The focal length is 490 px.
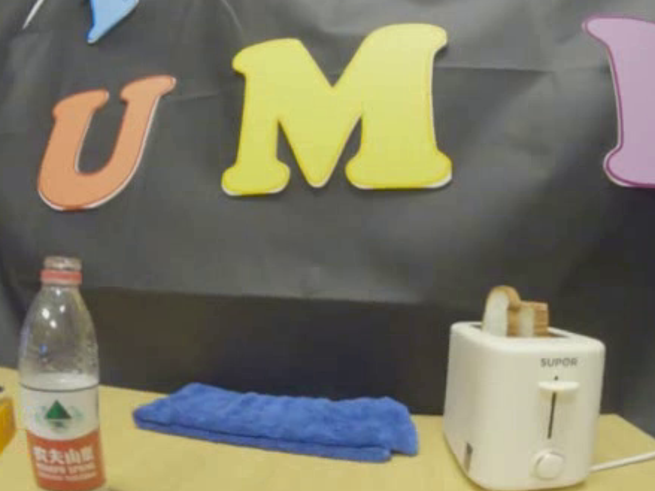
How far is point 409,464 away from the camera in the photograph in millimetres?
477

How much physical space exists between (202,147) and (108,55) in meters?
0.38

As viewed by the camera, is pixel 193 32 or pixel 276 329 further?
pixel 193 32

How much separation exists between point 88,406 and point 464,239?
0.52m

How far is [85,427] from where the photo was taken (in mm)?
310

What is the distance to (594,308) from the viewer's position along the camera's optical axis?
60.7cm

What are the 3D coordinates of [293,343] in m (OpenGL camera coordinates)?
(-0.052, -0.167, -0.732)

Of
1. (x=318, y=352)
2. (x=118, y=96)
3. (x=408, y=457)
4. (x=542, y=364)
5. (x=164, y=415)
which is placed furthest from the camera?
(x=118, y=96)

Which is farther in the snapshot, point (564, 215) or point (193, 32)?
point (193, 32)

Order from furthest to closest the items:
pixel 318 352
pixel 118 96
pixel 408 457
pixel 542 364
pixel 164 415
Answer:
pixel 118 96
pixel 318 352
pixel 164 415
pixel 408 457
pixel 542 364

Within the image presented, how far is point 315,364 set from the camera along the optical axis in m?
0.72

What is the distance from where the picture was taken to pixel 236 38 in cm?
84.7

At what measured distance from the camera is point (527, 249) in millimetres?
638

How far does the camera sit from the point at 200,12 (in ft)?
2.92

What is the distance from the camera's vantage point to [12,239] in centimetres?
85.9

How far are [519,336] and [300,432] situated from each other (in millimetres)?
291

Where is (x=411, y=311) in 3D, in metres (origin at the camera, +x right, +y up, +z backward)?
(0.118, -0.102, -0.681)

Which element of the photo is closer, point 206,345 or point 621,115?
point 621,115

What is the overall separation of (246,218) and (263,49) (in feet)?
1.16

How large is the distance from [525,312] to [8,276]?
0.95 m

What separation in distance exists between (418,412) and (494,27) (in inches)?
27.41

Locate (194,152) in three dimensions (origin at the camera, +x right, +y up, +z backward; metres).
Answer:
(-0.227, 0.189, -0.823)

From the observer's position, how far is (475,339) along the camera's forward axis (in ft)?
1.53
